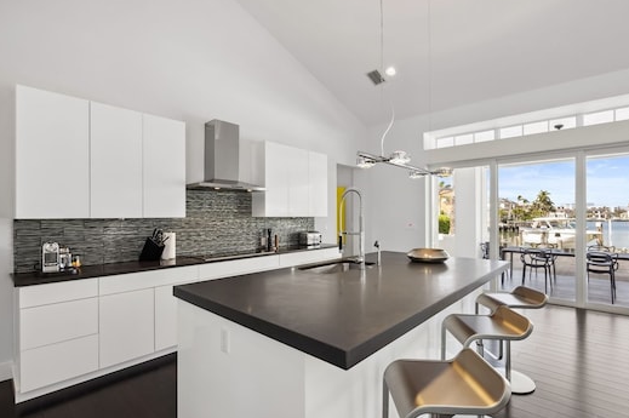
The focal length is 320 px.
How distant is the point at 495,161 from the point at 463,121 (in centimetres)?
83

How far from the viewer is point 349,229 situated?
651 centimetres

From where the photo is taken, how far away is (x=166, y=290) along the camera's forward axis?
306 cm

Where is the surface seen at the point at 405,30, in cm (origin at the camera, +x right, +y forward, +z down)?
(117, 399, -227)

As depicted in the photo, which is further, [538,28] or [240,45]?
[240,45]

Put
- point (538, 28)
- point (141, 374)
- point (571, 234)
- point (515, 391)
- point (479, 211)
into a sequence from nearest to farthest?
point (515, 391), point (141, 374), point (538, 28), point (571, 234), point (479, 211)

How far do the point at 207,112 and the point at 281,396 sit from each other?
361 centimetres

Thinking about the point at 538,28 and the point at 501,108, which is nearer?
the point at 538,28

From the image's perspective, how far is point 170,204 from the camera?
3.37m

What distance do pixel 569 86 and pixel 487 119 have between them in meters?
1.06

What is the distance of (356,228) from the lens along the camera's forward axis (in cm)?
649

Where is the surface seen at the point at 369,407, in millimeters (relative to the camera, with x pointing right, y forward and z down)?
(259, 1449, 930)

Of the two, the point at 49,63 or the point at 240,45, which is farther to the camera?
the point at 240,45

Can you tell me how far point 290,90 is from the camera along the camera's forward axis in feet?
16.5

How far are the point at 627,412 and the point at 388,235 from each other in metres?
4.25

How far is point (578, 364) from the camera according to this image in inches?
102

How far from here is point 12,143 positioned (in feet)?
9.13

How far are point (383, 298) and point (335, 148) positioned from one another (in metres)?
4.57

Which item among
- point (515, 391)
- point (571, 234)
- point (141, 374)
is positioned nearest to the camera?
point (515, 391)

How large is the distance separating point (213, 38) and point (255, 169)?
1704 mm

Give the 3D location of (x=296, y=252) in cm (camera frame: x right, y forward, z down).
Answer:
(-24, 443, 61)

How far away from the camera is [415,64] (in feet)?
14.9

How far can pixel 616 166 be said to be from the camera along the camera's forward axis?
3.98 m
